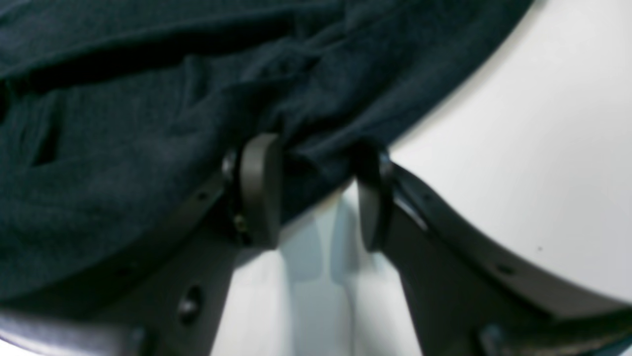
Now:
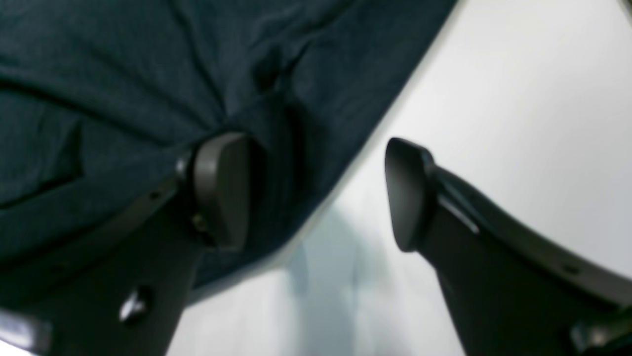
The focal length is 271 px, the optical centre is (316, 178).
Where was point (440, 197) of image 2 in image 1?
on the gripper
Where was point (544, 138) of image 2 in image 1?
[625, 188]
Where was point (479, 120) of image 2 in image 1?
[547, 162]
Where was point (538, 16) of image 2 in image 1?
[624, 39]
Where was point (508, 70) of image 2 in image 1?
[585, 103]
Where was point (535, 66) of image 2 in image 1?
[618, 100]
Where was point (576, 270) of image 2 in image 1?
on the gripper
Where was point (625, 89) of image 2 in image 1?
out of view
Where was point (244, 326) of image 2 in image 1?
out of view
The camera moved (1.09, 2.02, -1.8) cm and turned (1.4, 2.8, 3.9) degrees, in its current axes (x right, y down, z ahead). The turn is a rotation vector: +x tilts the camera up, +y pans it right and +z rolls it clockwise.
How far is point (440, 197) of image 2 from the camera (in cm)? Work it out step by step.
Match in image 1: it moves with the camera, so can't triangulate
Depth by eye ≈ 7.7 cm
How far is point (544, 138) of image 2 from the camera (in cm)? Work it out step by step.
Match in image 1: (625, 188)
Lens distortion: too large to triangulate
Depth by eye ≈ 14.5 cm
